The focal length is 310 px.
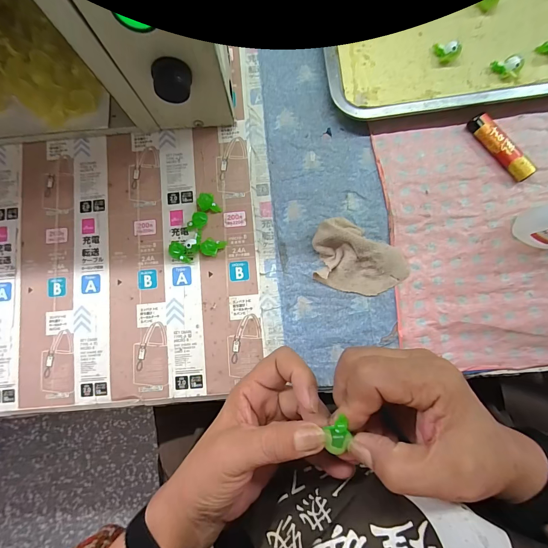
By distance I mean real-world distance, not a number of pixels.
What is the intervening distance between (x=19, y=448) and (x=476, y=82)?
1536 mm

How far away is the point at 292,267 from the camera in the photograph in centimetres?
31.3

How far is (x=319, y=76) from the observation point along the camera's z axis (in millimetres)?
336

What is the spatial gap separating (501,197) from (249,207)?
259 millimetres

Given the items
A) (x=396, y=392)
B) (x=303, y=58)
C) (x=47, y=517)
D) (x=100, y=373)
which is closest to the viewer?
(x=396, y=392)

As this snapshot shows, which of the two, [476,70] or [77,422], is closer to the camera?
[476,70]

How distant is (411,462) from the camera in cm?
17.0

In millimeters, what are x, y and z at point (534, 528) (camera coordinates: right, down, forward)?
(169, 165, 199)

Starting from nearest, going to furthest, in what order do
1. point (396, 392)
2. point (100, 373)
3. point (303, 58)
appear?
point (396, 392), point (100, 373), point (303, 58)

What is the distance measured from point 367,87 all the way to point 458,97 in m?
0.091

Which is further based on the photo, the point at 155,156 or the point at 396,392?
the point at 155,156

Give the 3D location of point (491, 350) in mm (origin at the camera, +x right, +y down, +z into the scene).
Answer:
(216, 76, 303)

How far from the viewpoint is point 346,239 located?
29.0 cm

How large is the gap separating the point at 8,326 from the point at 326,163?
0.377m

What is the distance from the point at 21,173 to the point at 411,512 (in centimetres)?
48.2

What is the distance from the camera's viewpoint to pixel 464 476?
0.162 metres

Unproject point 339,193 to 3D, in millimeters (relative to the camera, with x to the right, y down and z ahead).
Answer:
(69, -84, 321)

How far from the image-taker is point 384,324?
304 millimetres

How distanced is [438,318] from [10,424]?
4.589 feet

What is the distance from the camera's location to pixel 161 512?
0.220 m

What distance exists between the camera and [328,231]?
0.293 meters

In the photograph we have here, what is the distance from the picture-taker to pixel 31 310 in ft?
1.057
